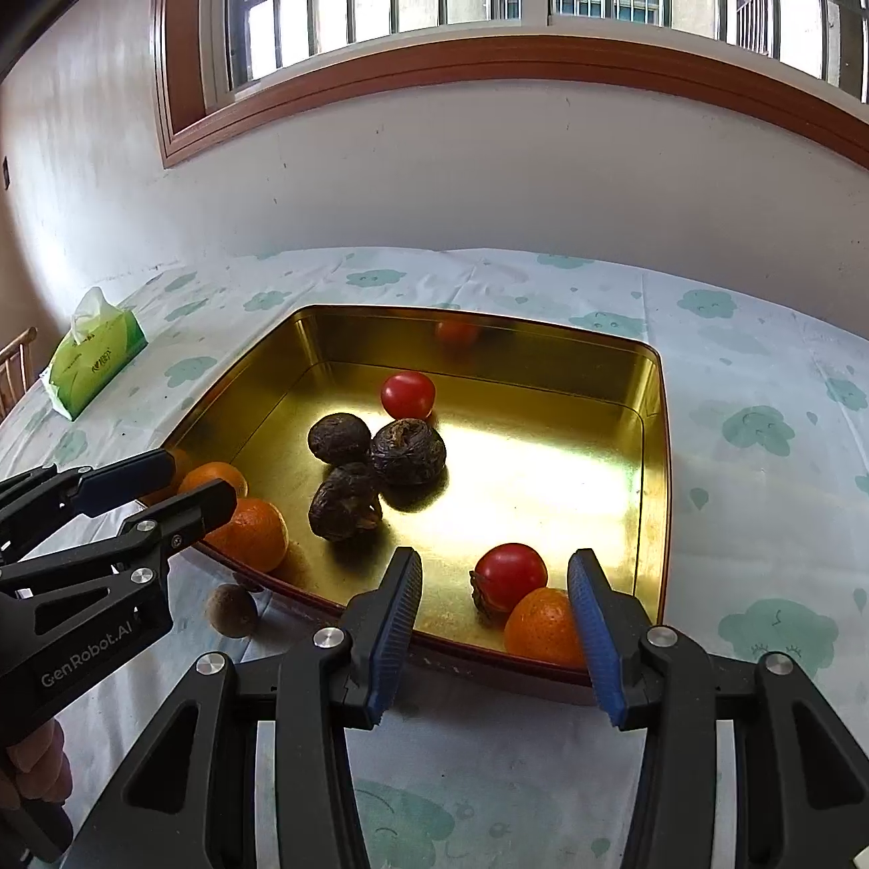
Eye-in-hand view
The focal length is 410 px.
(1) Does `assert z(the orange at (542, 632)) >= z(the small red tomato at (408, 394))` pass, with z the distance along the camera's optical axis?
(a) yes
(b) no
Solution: (b)
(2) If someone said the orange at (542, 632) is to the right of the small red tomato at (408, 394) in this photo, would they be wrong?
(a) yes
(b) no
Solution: (b)
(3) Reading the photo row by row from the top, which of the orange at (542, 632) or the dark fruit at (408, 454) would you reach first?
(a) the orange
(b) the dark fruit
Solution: (b)
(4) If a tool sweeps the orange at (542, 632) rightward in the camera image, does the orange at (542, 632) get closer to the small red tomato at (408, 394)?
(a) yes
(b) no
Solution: (b)
